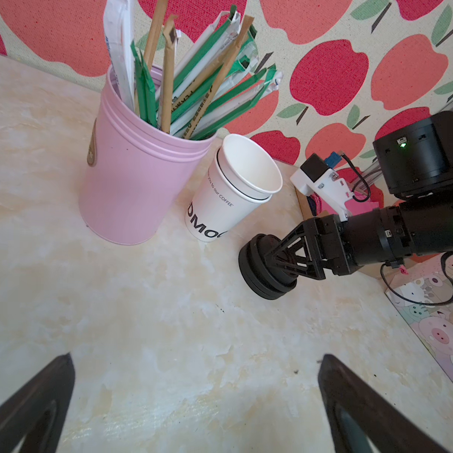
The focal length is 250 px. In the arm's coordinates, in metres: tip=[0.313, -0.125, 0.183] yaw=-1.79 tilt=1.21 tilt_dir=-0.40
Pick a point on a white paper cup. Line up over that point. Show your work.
White paper cup: at (219, 206)
Going straight down, the gripper lands at: (100, 415)
Offset right in the picture ≈ 0.085 m
Offset up in the picture ≈ 0.194 m
Picture right, in the arm's axes = (cos(yaw), sin(yaw)) = (cos(-1.79), sin(-1.79)) = (-0.217, -0.976)
Picture up, in the arm's axes = (-sin(yaw), cos(yaw)) = (0.976, -0.217)
Move = offset right · picture right + offset up · picture up = 0.085 · (-0.217, -0.976) + 0.194 · (0.976, -0.217) = (0.171, -0.125) m
Goal = tip + move = (0.313, -0.125) + (0.171, -0.125) = (0.484, -0.250) m
Length of the move = √(0.171² + (-0.125)²) = 0.212 m
Already lined up (within 0.02 m)? 0.212 ≥ 0.02, so no
